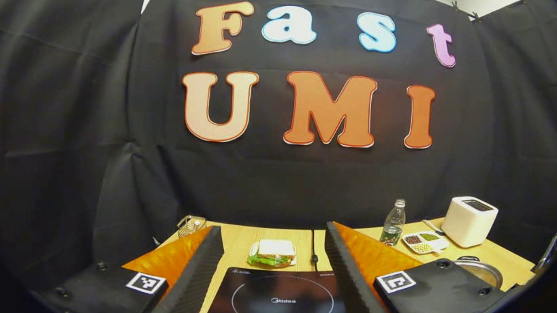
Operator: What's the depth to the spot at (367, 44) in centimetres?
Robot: 70.4 cm.
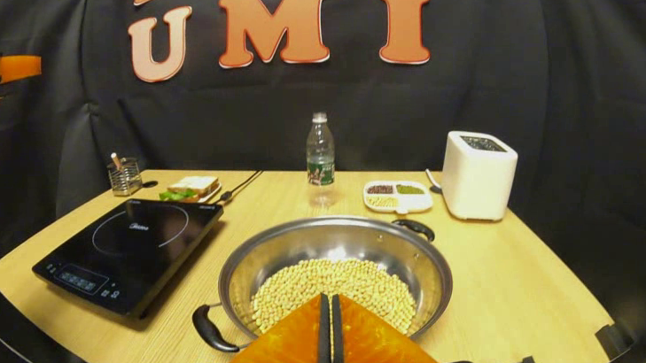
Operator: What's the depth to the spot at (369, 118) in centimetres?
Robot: 87.9 cm.
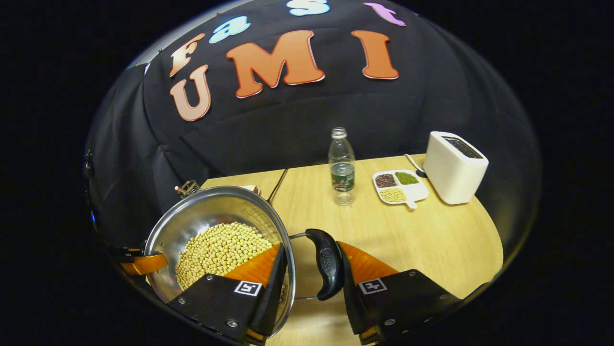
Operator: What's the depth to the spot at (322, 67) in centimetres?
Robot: 43.0 cm.
